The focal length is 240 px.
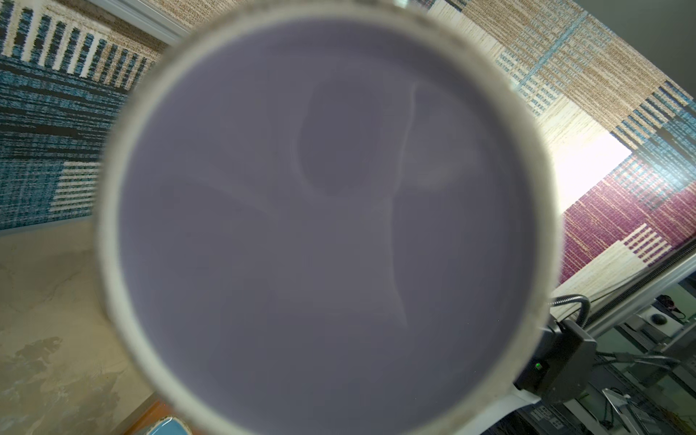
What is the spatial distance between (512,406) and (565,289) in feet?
1.507

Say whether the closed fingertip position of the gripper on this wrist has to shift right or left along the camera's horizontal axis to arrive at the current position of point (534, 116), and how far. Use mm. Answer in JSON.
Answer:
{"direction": "right", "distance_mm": 489}

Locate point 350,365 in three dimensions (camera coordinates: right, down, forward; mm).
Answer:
(4, 40, 67)

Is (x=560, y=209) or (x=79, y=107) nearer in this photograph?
(x=79, y=107)

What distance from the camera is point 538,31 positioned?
1.854ft

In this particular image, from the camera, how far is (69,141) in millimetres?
394

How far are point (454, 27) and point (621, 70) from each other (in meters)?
0.370

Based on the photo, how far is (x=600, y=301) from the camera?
0.623 meters

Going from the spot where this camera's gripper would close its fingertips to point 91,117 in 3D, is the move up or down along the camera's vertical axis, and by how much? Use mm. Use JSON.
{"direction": "up", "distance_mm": 193}

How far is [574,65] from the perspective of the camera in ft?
1.835

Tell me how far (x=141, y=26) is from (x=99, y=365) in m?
0.433

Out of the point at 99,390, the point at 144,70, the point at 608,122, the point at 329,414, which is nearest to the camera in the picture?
the point at 329,414

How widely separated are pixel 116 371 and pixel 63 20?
0.438m

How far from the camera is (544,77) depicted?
0.576 meters

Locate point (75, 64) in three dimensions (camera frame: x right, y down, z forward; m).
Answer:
(-0.362, -0.191, 0.340)

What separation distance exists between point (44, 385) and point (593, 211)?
104.9cm

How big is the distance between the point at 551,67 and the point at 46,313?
104.0cm

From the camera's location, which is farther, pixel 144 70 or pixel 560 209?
pixel 560 209

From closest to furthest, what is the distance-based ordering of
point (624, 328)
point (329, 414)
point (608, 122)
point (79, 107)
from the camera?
point (329, 414), point (79, 107), point (608, 122), point (624, 328)

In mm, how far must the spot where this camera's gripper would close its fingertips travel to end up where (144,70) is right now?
530

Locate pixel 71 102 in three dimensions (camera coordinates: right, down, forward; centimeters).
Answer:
(-39.3, -15.0, 36.3)

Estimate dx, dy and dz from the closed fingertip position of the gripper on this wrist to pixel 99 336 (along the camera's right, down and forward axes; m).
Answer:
(-0.343, 0.124, 0.264)

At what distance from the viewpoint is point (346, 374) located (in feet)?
0.220

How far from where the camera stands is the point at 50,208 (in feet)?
1.433

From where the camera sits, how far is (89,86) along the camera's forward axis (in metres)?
0.369

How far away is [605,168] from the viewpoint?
0.576 metres

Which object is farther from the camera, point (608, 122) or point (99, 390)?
point (608, 122)
